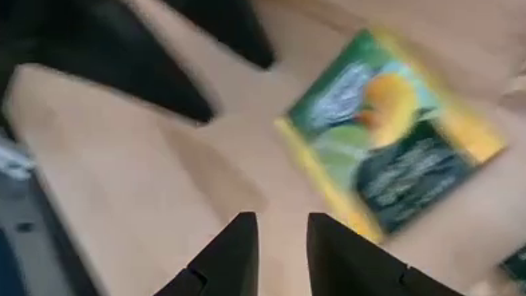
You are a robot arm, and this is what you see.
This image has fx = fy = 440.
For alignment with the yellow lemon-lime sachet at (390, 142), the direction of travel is right.
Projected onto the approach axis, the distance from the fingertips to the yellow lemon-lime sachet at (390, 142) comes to 6.6 centimetres.
